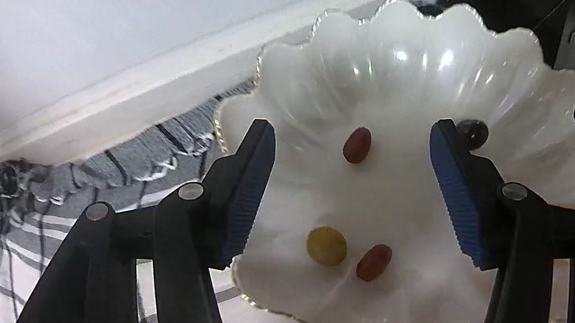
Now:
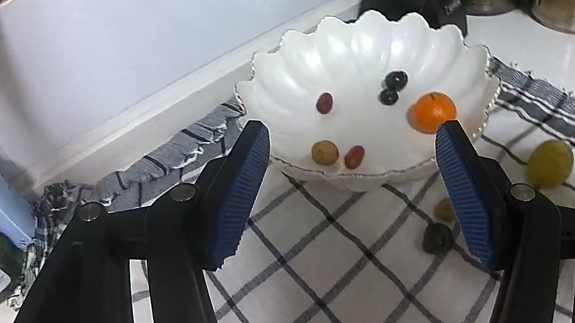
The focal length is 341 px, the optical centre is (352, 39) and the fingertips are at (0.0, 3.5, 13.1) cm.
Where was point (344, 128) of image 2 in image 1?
[377, 195]
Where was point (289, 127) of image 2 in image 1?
[294, 175]
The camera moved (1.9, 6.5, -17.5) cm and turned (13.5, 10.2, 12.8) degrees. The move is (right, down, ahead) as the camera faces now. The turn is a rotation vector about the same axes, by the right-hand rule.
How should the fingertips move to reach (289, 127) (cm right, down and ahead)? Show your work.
In image 1: (294, 175)
Lens distortion: small
Corrected for the turn = (294, 175) rotated by (-13.5, -10.2, -12.8) degrees = (264, 308)
Disparity in y = 308 − 127 = 181 px
Pixels from centre = 308 − 39 = 269 px
Depth = (focal length × move down − pixels from centre × move ahead) ÷ disparity = (341 × 6.5 − 269 × (-17.5)) ÷ 181 = (2216.5 − (-4707.5)) ÷ 181 = 6924 ÷ 181 = 38.3 cm
Right of the camera ≈ -7.2 cm
Down from the camera ≈ 10.2 cm
From the fingertips = (right, down, depth) − fingertips = (-7.2, 10.2, 38.3) − (0.0, 3.5, 13.1) = (-7.2, 6.7, 25.2) cm
Between the fingers? no
